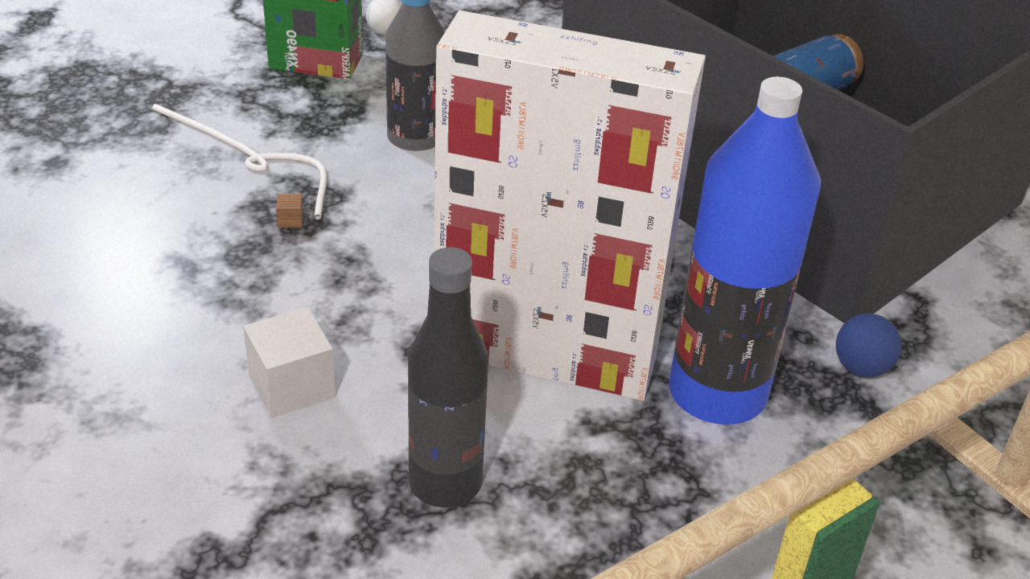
So how far away from us is the sponge at 827,535 in this picture?
A. 1.6 ft B. 0.9 ft C. 2.8 ft D. 0.5 ft
C
Checking: how far is point 302,188 from the ball at 868,345?
A. 1.9 ft B. 1.2 ft
A
What's the camera's distance to point 430,112?
A. 4.6 ft B. 2.9 ft
A
Estimate the camera's range to the ball at 868,345.
A. 3.8 ft B. 8.3 ft C. 5.6 ft
A
